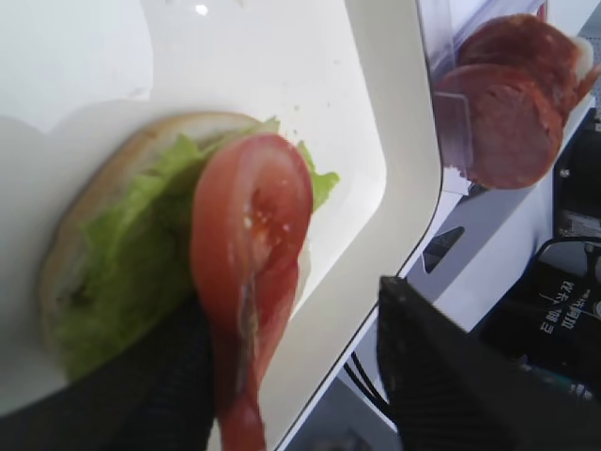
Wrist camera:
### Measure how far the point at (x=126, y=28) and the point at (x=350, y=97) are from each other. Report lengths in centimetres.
9.6 cm

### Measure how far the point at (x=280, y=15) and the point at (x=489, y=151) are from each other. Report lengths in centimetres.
11.5 cm

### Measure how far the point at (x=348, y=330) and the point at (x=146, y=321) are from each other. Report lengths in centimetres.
10.4 cm

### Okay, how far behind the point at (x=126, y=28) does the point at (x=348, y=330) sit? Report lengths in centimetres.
8.0 cm

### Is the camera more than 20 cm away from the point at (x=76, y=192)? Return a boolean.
False

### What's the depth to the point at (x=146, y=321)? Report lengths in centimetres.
10.9 cm

